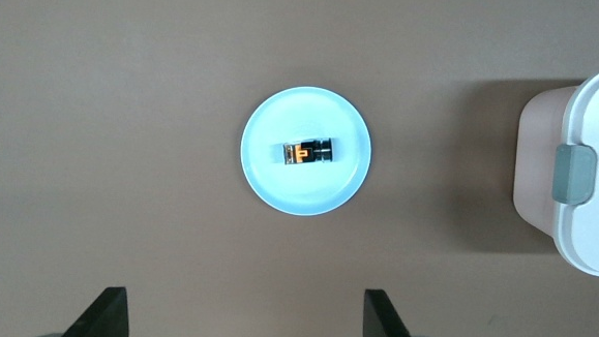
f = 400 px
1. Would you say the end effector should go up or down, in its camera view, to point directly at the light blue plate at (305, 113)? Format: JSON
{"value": "up"}
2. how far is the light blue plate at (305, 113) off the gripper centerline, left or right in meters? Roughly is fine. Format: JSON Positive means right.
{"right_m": 0.06}
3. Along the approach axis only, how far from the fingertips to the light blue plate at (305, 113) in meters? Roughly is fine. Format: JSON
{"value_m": 0.43}
